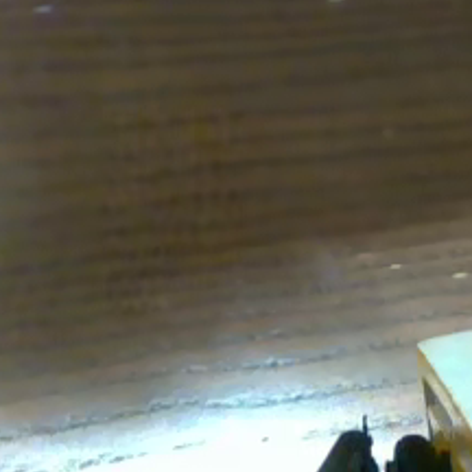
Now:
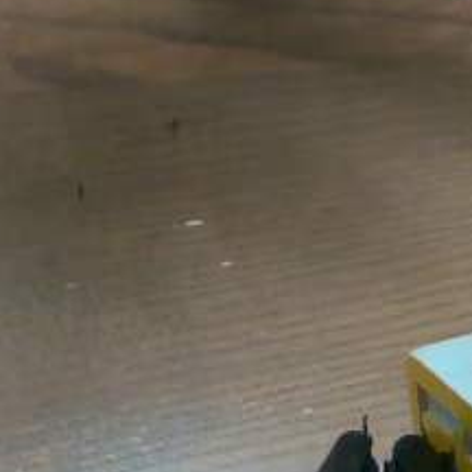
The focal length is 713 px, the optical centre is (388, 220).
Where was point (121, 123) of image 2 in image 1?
out of view
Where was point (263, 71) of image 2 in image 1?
out of view
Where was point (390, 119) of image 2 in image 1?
out of view
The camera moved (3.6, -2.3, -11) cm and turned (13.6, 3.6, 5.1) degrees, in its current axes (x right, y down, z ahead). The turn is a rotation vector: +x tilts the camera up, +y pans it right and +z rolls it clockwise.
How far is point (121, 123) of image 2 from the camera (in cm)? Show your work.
In image 1: out of view, so can't triangulate
Estimated depth ≈ 24.2 cm
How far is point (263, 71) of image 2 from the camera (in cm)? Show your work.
In image 1: out of view, so can't triangulate
Estimated depth ≈ 26.2 cm
